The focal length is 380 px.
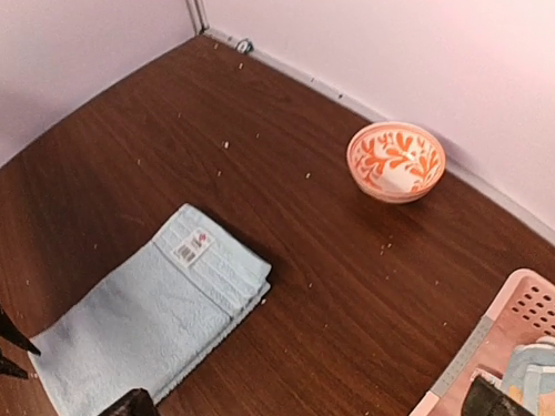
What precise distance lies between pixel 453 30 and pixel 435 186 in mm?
196

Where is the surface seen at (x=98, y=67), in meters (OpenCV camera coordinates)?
(-0.401, -0.311, 0.734)

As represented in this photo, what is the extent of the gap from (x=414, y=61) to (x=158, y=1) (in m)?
0.603

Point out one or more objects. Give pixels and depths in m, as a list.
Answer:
- plain towel (151,311): 0.398 m
- pink basket (501,338): 0.321 m
- rolled towel (545,377): 0.245 m

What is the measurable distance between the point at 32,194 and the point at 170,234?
1.045 feet

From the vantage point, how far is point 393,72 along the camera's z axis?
475 millimetres

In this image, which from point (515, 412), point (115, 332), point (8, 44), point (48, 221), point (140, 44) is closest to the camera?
point (515, 412)

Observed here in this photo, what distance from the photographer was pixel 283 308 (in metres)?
0.388

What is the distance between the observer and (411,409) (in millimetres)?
305

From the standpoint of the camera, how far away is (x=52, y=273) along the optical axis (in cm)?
45.9

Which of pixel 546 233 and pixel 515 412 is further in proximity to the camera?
pixel 546 233

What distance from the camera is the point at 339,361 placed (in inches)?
13.64

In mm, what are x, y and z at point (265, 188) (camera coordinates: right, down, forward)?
(-15, -26, 488)

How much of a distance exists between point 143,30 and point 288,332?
0.724m

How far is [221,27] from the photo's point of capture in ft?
2.565

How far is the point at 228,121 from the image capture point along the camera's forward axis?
0.579m

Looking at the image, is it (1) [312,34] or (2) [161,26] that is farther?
(2) [161,26]

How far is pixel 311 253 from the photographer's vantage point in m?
0.422
